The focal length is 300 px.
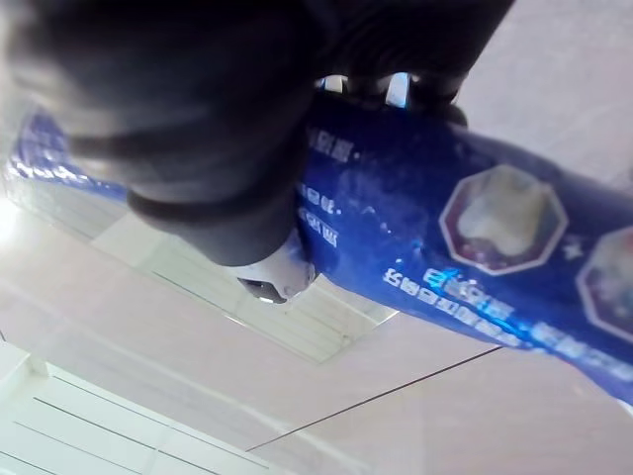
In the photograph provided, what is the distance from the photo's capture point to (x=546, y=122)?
1.053ft

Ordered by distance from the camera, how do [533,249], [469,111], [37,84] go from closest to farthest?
1. [37,84]
2. [533,249]
3. [469,111]

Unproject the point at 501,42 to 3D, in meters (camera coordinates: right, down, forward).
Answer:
(0.186, -0.199, 0.285)

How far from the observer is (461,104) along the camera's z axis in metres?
0.325

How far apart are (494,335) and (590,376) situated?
0.021m

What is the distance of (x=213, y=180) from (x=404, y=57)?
0.048 metres

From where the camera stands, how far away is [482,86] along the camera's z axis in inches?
12.28

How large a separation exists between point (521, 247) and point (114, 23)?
0.085m

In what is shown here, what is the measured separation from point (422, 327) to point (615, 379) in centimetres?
44.3

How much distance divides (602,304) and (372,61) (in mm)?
71

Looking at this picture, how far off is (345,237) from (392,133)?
3.1 centimetres

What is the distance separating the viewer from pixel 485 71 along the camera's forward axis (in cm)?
30.3

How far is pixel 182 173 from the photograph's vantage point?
62 mm

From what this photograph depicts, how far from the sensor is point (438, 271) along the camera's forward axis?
7.6 cm

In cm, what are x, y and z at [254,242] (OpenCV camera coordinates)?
(-1.6, -0.2, 8.7)

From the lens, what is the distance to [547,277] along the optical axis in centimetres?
6.7

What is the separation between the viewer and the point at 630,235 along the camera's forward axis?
6.2 cm

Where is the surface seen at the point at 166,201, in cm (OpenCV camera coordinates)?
(-3.4, -1.1, 7.0)

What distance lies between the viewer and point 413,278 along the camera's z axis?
8.1cm

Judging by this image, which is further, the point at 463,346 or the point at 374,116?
the point at 463,346

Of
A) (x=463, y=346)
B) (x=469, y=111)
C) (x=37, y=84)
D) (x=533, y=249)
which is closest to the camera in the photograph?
(x=37, y=84)

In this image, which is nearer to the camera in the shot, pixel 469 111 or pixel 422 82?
pixel 422 82
